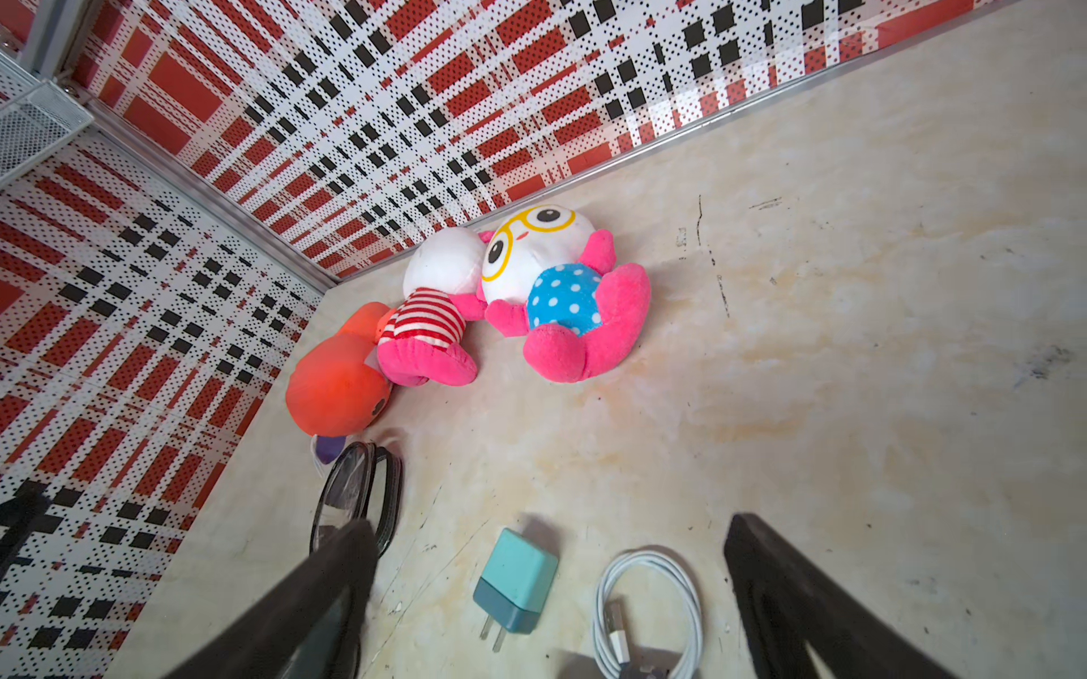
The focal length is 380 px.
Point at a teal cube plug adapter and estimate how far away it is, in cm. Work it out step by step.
Location: (518, 571)
Endpoints: (479, 579), (542, 608)
Size in the image = sqrt((542 - 479)**2 + (608 - 579)**2) = 69 px
Real size ~ 4.6 cm
Depth = focal length * real size / size in the image = 380 * 4.6 / 69 = 25.3 cm
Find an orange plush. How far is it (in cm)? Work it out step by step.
Location: (337, 387)
Endpoints: (322, 342), (381, 410)
Size in the image = sqrt((381 - 322)**2 + (410 - 342)**2) = 90 px
Real size ~ 9.7 cm
Depth = focal length * real size / size in the image = 380 * 9.7 / 90 = 41.0 cm
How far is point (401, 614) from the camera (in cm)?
31.0
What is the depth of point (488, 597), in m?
0.251
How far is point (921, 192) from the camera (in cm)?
27.0
